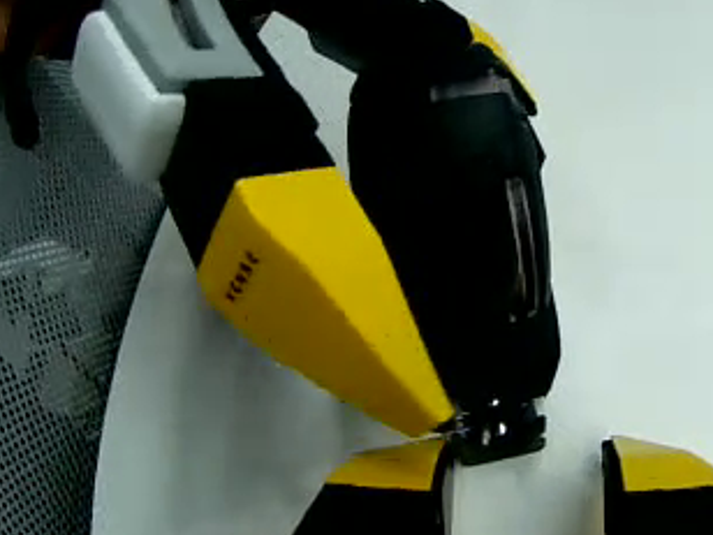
Compute the depth of the case at (471, 200) in camera coordinates.
4.0 inches

Tell me which of the surface at (623, 142) and the surface at (299, 332) sits nearer to the lens.
the surface at (299, 332)

Which is nearer to the camera, would you say: the surface at (348, 371) or the surface at (93, 172)?
the surface at (348, 371)

Distance of the surface at (343, 320) from the lens?
3.0 inches

What distance separates the surface at (343, 320) from the surface at (165, 170)?
1.6 inches

Find the real distance, not the image one, between the case at (471, 200) and the surface at (93, 172).
8.4 inches

What's the 3D distance the surface at (348, 371) to the surface at (623, 142)?
7.4 inches

